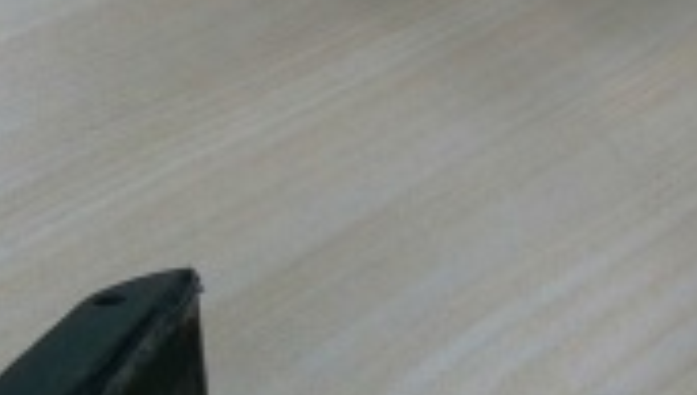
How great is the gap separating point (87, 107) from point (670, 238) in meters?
0.111

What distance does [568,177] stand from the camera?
6.36 inches

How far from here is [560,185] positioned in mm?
160

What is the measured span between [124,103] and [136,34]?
0.020m

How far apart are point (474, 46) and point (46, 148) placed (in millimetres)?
85

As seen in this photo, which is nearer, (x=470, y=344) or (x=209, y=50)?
(x=470, y=344)

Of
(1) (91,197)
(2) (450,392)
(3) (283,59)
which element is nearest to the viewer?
(2) (450,392)

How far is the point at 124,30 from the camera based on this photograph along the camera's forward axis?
191 mm

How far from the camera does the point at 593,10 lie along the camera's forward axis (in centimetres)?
19.3

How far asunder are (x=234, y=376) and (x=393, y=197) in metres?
0.043

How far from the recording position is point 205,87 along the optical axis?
17.9cm

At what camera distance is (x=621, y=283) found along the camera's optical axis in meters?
0.146

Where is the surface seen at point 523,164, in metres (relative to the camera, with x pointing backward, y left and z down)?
(-0.164, -0.033, -0.006)

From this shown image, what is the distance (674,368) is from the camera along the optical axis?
135 mm

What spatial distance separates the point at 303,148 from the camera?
168 mm

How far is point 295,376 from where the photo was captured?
5.39 inches

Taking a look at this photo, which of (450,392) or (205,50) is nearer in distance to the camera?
(450,392)

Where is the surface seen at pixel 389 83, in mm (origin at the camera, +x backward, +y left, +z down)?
(-179, -9, -23)

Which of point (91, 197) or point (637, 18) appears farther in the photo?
point (637, 18)

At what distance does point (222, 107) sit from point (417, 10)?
4.9 cm

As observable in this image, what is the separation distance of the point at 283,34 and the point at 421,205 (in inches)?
2.11

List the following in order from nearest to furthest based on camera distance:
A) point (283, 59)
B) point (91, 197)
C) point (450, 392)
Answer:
point (450, 392) < point (91, 197) < point (283, 59)

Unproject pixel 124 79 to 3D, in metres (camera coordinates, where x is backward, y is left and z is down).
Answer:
(-0.181, 0.043, -0.023)
